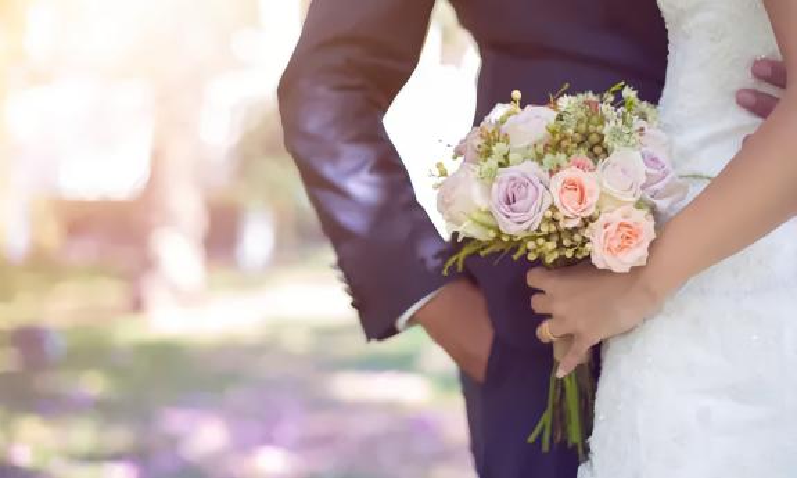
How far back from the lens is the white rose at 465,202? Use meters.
About 1.55m.
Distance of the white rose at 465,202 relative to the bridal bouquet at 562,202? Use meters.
About 0.10m.
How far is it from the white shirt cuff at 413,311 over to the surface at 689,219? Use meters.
About 0.42m.
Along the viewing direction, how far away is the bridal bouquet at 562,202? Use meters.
About 1.49m.
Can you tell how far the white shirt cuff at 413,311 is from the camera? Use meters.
About 1.82m.
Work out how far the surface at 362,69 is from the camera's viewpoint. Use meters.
About 1.86m.
